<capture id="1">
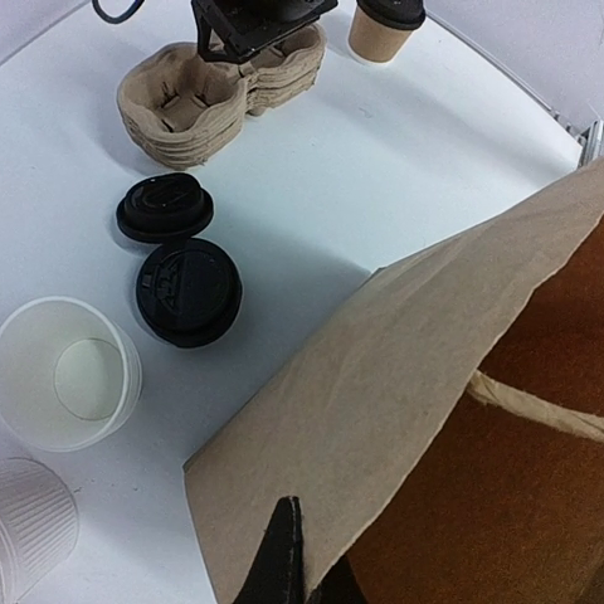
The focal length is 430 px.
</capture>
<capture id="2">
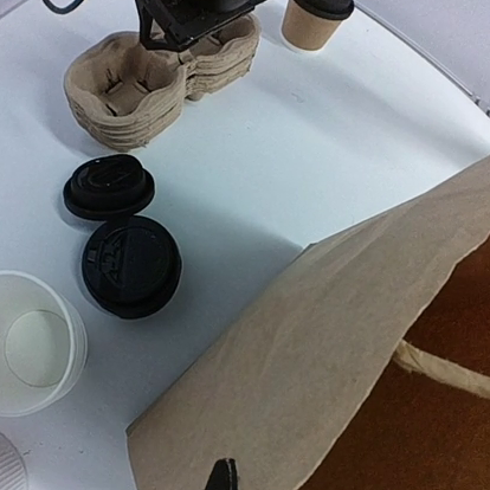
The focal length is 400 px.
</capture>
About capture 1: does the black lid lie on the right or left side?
Left.
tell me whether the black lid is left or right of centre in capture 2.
Left.
